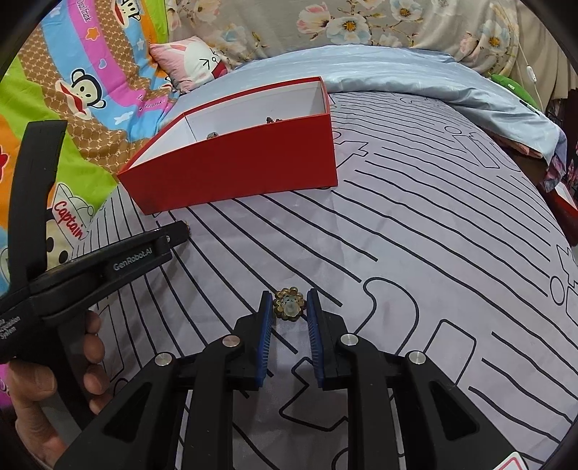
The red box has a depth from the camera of 15.2cm.
